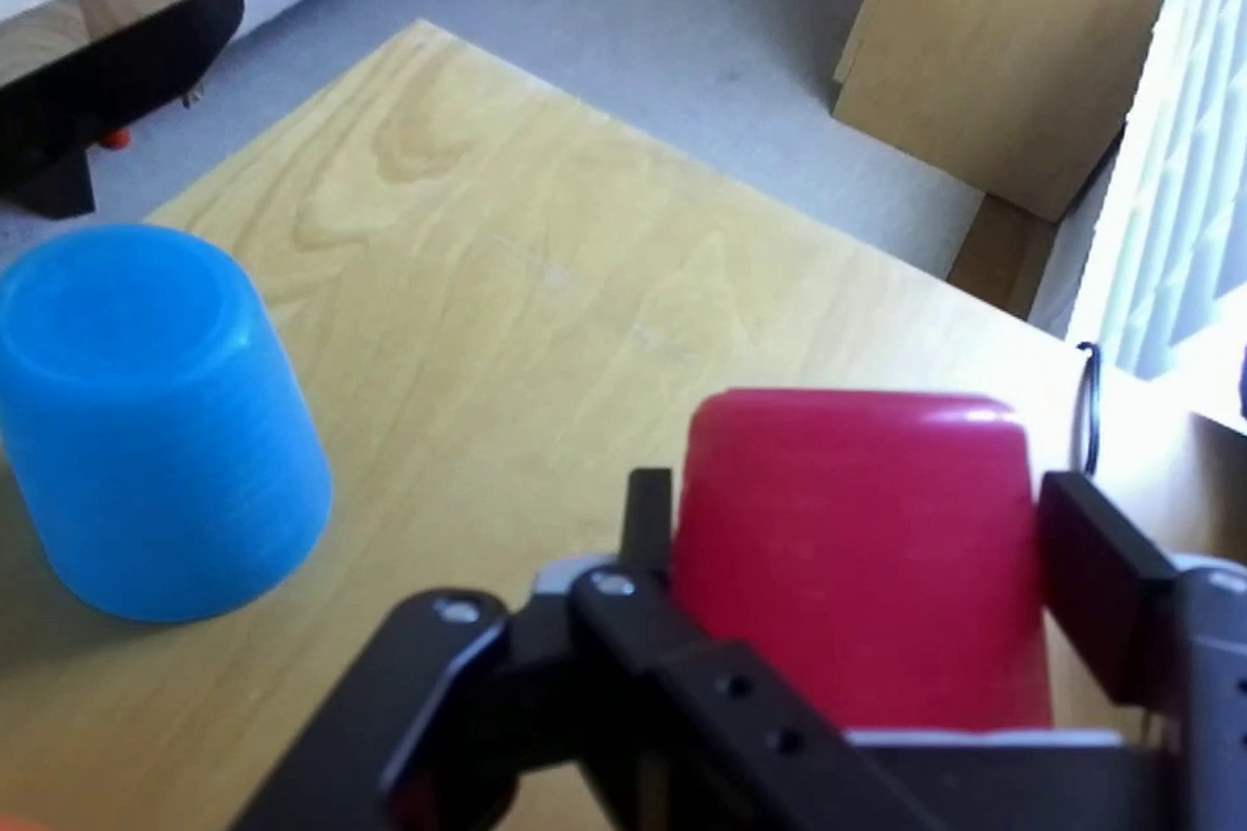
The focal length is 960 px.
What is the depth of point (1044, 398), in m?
0.38
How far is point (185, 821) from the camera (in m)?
0.23
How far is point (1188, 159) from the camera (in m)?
0.80
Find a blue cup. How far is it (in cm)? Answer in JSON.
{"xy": [150, 414], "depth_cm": 20.6}
